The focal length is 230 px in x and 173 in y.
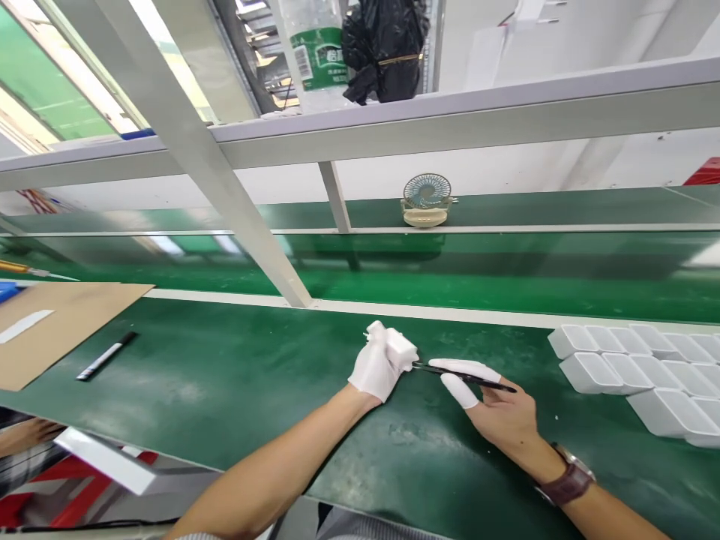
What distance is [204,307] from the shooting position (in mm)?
611

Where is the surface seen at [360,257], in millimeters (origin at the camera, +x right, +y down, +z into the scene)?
(1, -71, 1007)

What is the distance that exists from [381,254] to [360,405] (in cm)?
78.0

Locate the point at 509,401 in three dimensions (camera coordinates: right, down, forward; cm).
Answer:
(16.4, 19.1, 25.9)

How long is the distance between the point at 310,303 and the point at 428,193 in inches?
23.67

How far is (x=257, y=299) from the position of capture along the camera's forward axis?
0.606 metres

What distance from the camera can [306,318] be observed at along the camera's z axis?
56.0cm

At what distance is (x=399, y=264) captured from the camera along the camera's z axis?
3.361 feet

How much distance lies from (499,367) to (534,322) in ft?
0.535

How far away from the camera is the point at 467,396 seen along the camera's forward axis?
275 millimetres

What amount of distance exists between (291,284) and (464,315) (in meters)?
0.401

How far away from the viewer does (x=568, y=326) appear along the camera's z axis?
1.342ft

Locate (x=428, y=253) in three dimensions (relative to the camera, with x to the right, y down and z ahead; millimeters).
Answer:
(284, -89, 987)

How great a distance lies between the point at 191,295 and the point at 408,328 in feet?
2.076

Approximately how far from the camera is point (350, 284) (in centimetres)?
65.4

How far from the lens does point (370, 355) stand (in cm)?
35.4

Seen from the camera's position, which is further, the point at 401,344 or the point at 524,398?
the point at 401,344

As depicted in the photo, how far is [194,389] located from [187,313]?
0.268 meters

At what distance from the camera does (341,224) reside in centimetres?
86.1
